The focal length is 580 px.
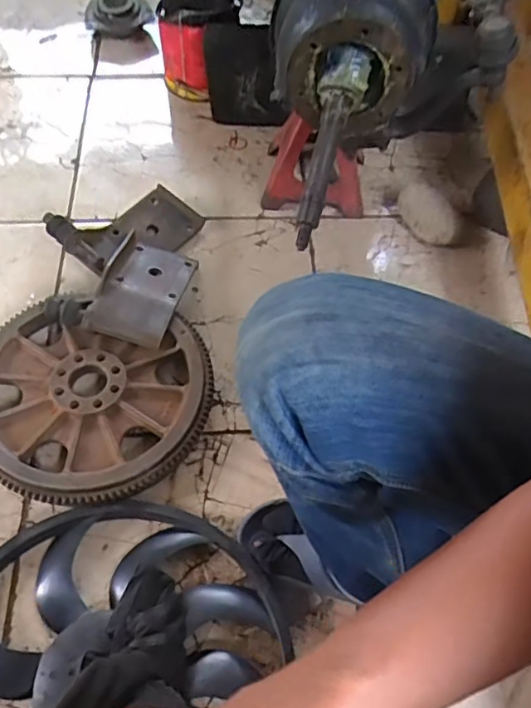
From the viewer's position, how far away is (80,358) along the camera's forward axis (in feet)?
2.564

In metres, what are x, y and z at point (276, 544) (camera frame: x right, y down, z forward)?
(0.013, 0.220, 0.645)

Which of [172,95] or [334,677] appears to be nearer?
[334,677]

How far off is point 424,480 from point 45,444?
0.547 metres

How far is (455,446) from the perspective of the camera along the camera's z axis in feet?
1.099

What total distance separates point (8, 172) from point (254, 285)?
477mm

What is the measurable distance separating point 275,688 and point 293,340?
17.6 centimetres

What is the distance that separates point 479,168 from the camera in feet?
3.592

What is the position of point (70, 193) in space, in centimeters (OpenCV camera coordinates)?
(-33.3, -27.0, 101.1)

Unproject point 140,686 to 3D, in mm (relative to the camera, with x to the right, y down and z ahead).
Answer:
(-118, 314, 517)

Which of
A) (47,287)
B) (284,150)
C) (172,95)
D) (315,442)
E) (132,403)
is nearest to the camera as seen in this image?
(315,442)

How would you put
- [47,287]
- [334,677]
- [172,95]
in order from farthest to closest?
[172,95] → [47,287] → [334,677]

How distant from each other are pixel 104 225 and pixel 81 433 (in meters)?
0.397

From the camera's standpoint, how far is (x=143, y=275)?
2.843 feet

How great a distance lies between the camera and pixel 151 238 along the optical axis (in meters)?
0.949

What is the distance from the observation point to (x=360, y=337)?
1.034 ft

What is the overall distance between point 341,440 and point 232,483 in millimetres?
432

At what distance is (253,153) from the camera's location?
1.072m

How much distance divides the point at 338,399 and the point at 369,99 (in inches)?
19.78

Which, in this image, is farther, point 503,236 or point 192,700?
point 503,236

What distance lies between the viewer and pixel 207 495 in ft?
2.390

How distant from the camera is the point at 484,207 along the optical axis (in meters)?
1.026

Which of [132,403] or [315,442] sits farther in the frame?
[132,403]
